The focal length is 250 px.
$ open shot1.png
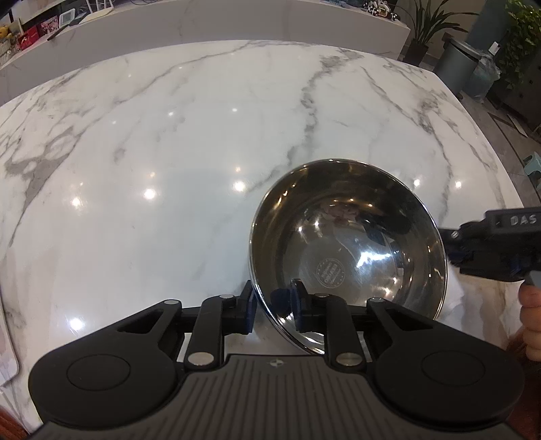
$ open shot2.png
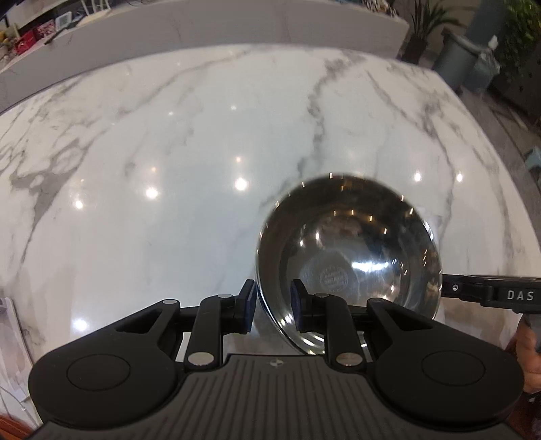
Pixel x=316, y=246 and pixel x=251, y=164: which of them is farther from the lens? Pixel x=251, y=164
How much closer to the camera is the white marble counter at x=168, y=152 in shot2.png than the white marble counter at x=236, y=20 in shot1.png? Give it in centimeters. 71.3 cm
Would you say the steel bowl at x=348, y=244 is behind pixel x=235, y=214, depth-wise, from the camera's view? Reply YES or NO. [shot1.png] NO
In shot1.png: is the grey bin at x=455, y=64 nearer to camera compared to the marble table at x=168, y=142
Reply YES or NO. NO
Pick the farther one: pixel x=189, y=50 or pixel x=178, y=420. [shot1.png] Pixel x=189, y=50
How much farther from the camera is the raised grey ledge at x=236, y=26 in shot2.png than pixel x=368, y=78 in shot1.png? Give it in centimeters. 63.4 cm
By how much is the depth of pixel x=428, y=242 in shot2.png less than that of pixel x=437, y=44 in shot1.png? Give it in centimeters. 109.6 cm
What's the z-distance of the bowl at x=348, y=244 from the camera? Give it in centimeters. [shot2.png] Approximately 18.4 cm
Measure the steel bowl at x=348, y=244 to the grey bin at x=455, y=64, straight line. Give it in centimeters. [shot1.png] Approximately 180.5 cm
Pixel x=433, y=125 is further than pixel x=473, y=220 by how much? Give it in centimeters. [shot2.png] Approximately 7.3 cm
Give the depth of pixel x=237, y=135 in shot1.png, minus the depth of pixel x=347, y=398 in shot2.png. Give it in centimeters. 21.3 cm
